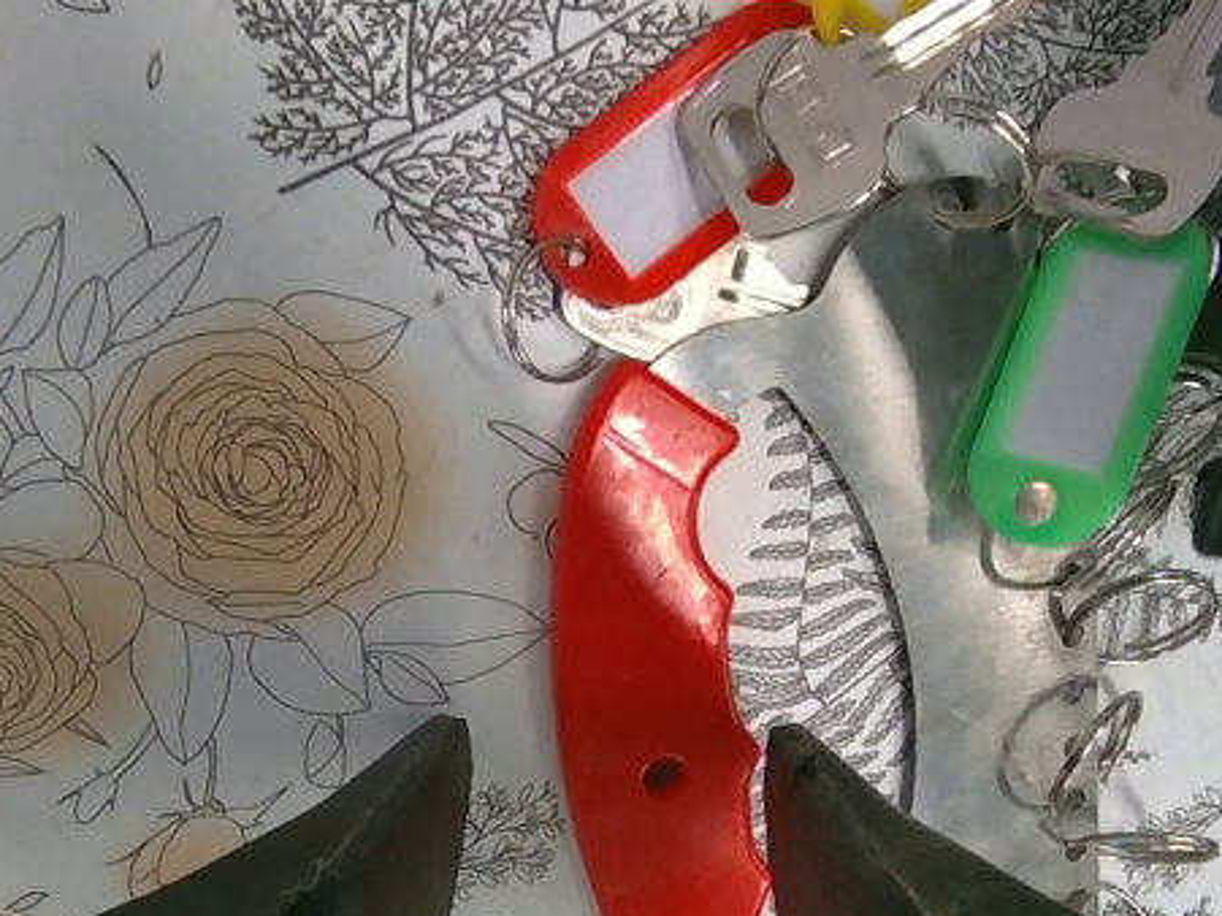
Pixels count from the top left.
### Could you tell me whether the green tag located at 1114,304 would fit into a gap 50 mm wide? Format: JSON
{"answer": true}

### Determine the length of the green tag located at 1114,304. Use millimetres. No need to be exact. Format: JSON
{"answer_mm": 43}

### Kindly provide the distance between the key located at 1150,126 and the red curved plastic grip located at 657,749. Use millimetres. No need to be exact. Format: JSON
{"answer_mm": 112}

